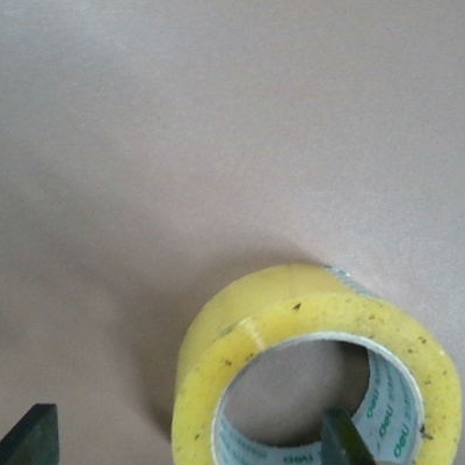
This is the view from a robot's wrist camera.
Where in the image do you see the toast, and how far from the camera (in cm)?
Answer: The camera can't see the toast from here.
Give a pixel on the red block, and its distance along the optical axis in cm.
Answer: I can't answer that: there isn't a red block in the photo.
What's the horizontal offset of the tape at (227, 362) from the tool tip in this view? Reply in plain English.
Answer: Around 1.3 cm to the right.
